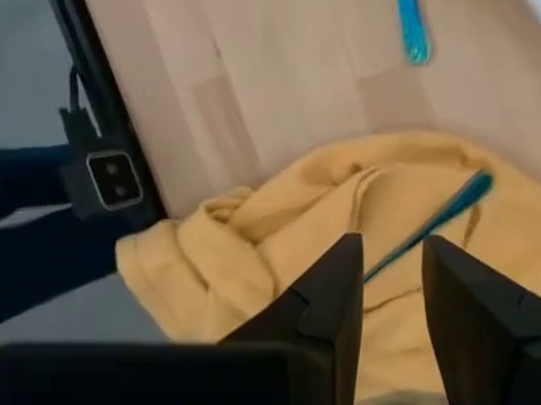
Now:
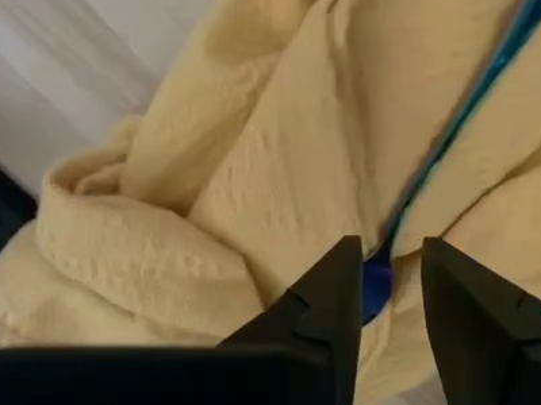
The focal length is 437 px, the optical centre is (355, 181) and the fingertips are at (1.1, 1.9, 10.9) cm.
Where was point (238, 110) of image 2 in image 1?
[301, 206]
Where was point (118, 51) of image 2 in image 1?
[250, 155]
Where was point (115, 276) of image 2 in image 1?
[209, 264]
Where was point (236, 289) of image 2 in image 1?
[264, 295]
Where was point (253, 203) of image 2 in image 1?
[291, 253]
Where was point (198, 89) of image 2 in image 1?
[286, 190]
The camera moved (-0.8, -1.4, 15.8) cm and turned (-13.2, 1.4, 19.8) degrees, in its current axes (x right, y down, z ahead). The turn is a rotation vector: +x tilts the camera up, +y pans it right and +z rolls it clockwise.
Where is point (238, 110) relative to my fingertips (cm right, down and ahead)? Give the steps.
In image 1: (301, 206)
Lens distortion: small
With the camera's turn undone = (301, 206) rotated by (13.2, -1.4, -19.8) degrees = (284, 126)
Shift in x = 284 − 238 = 46 px
Pixels from centre = 284 − 355 = -71 px
Depth = (focal length × move right − pixels from centre × move ahead) ÷ shift = (437 × (-0.8) − (-71) × 15.8) ÷ 46 = (-349.6 − (-1121.8)) ÷ 46 = 772.2 ÷ 46 = 16.8 cm
Right of the camera = (x − centre x) × depth ÷ focal length = (238 − 355) × 16.8 ÷ 437 = -4.5 cm
Down from the camera = (y − centre y) × depth ÷ focal length = (110 − 181) × 16.8 ÷ 437 = -2.7 cm
Offset = (right, down, depth) − fingertips = (-4.5, -2.7, 16.8) − (1.1, 1.9, 10.9) = (-5.6, -4.6, 5.9) cm
Between the fingers? no
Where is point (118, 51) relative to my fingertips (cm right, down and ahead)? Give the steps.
In image 1: (250, 155)
Lens distortion: small
With the camera's turn undone = (250, 155) rotated by (13.2, -1.4, -19.8) degrees = (215, 94)
Shift in x = 215 − 118 = 97 px
Pixels from centre = 215 − 355 = -140 px
Depth = (focal length × move right − pixels from centre × move ahead) ÷ shift = (437 × (-0.8) − (-140) × 15.8) ÷ 97 = (-349.6 − (-2212)) ÷ 97 = 1862.4 ÷ 97 = 19.2 cm
Right of the camera ≈ -10.6 cm
Down from the camera ≈ -5.8 cm
Offset = (right, down, depth) − fingertips = (-10.6, -5.8, 19.2) − (1.1, 1.9, 10.9) = (-11.7, -7.7, 8.3) cm
Between the fingers? no
